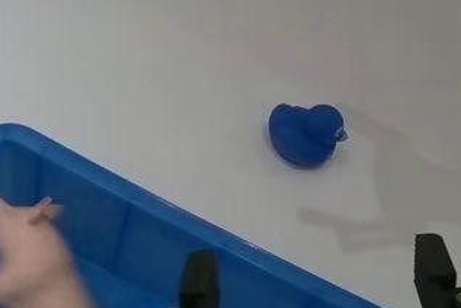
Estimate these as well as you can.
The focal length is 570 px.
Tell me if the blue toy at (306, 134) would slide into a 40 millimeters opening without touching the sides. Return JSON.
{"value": false}
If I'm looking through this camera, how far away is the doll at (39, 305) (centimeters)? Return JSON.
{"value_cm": 24.5}
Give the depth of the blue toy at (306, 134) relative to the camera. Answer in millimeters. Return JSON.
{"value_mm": 382}
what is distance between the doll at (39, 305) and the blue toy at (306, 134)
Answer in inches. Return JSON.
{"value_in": 7.5}
